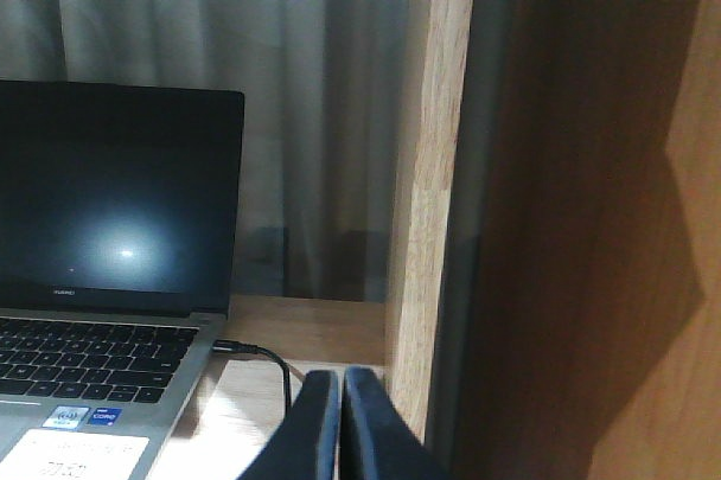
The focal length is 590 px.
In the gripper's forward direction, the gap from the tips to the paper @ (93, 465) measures 18.9 cm.
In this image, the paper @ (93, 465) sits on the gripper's left.
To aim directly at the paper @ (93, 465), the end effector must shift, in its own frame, down.
